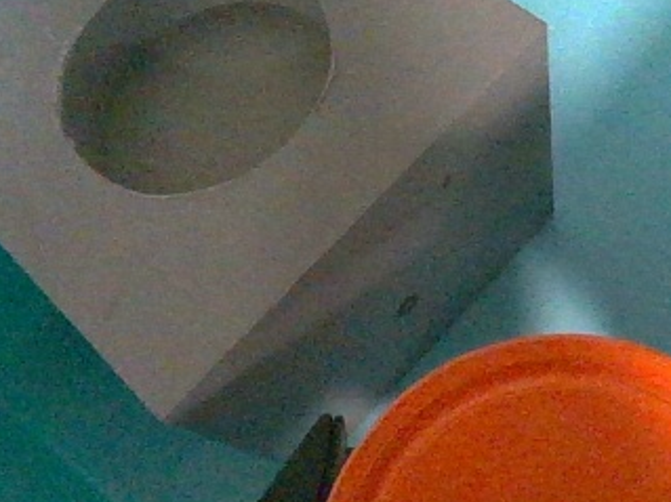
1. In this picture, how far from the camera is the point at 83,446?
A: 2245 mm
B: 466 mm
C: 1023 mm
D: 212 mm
D
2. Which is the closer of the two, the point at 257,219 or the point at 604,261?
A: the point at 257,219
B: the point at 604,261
A
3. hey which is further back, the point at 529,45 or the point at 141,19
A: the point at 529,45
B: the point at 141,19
B
